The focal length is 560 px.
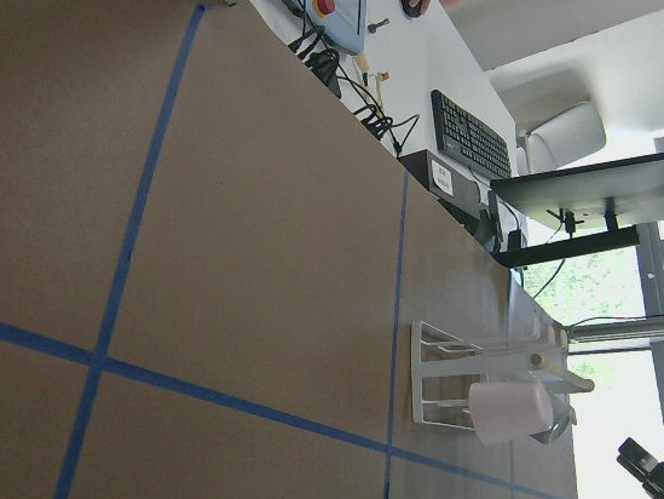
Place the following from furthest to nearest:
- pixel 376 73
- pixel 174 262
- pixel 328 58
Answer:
pixel 376 73, pixel 328 58, pixel 174 262

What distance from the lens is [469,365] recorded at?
70.4cm

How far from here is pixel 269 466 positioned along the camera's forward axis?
511 millimetres

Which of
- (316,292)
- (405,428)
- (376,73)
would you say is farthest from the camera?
(376,73)

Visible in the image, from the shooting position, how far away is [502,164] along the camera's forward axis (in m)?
1.506

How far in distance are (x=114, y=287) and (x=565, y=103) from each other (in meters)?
2.453

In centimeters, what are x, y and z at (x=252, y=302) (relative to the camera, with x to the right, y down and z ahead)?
(-7.5, 4.9, 53.1)

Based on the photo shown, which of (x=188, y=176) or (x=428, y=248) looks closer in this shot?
(x=188, y=176)

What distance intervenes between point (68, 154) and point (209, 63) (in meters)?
0.187

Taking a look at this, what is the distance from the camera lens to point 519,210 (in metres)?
1.168

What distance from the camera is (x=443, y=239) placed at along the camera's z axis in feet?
2.982

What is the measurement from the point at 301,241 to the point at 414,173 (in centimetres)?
46.1

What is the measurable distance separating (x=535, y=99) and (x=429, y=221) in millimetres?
1850

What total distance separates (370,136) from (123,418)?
503mm

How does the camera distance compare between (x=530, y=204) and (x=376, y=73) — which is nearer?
(x=376, y=73)

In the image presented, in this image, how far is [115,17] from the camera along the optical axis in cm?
45.8

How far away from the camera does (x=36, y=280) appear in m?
0.373

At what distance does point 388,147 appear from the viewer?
103.4 cm

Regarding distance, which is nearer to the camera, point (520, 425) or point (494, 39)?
point (520, 425)

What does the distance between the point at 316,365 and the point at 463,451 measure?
365mm

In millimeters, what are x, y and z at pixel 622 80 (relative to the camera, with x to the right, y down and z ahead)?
(1210, -704, 2305)

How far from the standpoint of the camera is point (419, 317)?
792mm

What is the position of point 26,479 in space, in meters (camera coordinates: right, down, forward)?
(-0.186, 0.139, 0.347)
